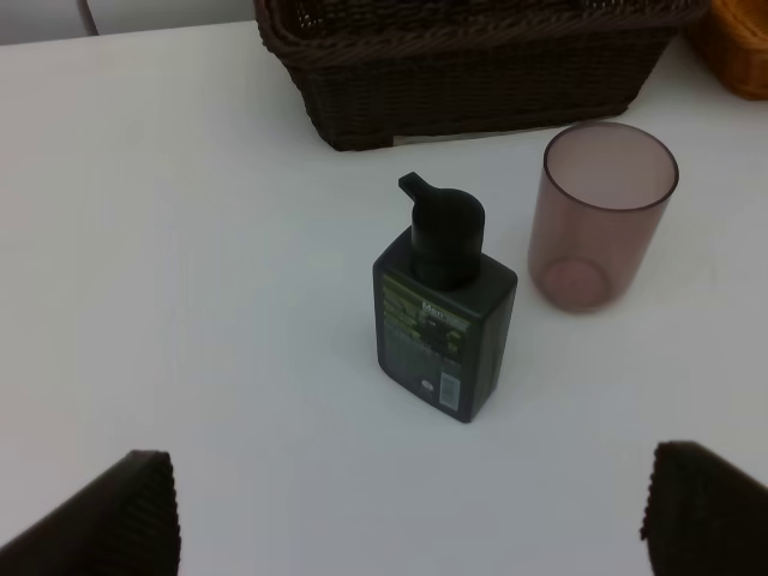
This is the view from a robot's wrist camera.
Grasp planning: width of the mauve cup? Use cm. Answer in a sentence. It measures about 6.4 cm.
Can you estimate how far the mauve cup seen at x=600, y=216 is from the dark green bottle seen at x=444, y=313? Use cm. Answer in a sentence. It's about 9.9 cm.
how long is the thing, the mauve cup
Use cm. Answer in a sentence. I'd put the mauve cup at 11.2 cm.
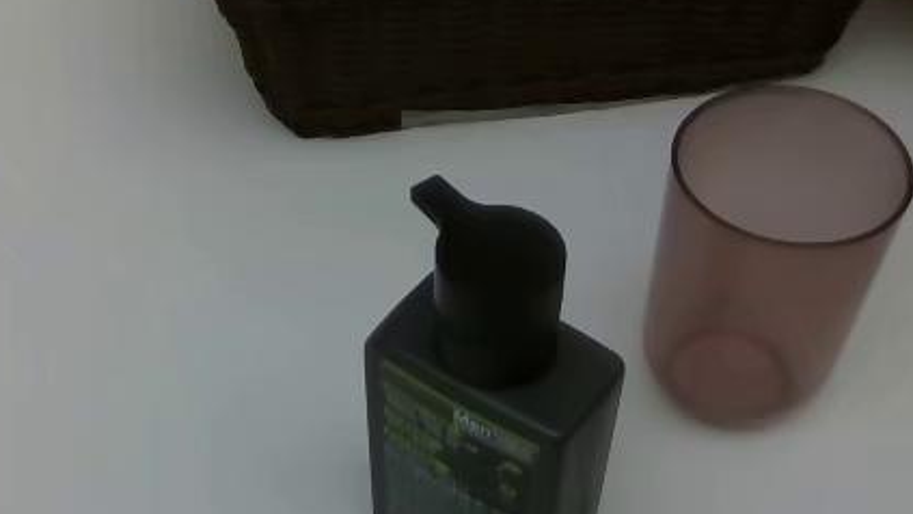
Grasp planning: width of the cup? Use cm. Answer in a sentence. It measures about 6.5 cm.
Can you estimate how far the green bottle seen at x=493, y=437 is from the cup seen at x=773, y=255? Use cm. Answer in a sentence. It's about 9.9 cm.
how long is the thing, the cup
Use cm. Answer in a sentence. I'd put the cup at 11.2 cm.
